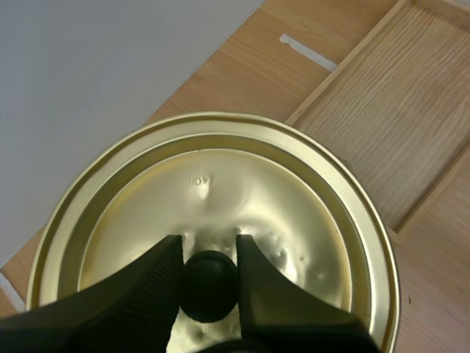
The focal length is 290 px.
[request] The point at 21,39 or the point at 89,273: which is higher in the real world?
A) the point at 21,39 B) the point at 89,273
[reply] B)
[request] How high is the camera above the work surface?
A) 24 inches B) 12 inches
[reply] B)
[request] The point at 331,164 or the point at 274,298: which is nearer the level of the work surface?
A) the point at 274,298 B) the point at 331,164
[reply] B)
